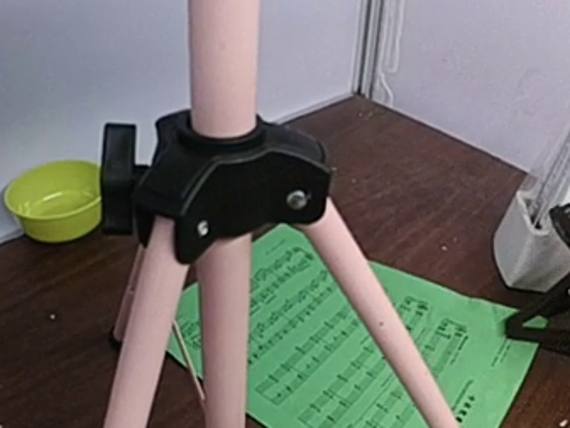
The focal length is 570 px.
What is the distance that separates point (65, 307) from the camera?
48.6 centimetres

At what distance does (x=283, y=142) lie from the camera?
166 millimetres

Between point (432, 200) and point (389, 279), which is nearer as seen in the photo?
point (389, 279)

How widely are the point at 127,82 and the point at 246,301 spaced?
1.616ft

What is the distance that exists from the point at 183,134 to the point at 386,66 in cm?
83.6

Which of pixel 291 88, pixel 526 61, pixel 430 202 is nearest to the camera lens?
pixel 430 202

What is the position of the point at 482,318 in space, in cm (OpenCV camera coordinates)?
(18.7, 9.6, 50.8)

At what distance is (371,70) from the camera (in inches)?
37.08

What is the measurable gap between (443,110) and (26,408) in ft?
2.459

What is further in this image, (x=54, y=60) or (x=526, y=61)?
(x=526, y=61)

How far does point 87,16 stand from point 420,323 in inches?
17.98

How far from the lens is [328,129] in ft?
2.644

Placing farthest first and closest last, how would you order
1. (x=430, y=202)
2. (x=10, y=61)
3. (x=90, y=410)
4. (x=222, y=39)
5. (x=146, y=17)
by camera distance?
(x=430, y=202) → (x=146, y=17) → (x=10, y=61) → (x=90, y=410) → (x=222, y=39)

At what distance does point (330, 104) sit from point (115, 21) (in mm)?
397

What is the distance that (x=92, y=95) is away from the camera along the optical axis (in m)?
0.602

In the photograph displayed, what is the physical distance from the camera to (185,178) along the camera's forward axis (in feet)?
0.494

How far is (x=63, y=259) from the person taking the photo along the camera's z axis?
1.769ft

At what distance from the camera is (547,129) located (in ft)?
2.538

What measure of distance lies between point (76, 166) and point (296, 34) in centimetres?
38.3

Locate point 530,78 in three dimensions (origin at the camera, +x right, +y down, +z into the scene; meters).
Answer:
(0.356, -0.199, 0.764)

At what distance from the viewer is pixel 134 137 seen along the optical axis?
6.81 inches

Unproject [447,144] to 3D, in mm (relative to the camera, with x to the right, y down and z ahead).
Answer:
(235, -102, 800)

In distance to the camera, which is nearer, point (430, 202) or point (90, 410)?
point (90, 410)
